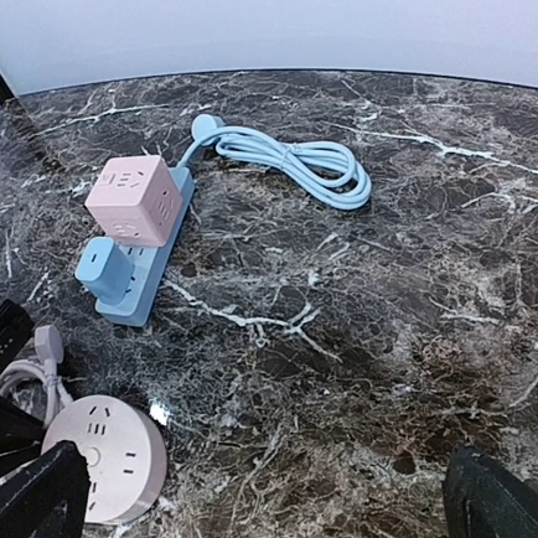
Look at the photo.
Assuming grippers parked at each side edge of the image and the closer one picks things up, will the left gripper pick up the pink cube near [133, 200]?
yes
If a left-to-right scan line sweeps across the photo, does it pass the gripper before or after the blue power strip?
after
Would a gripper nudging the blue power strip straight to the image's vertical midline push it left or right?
right
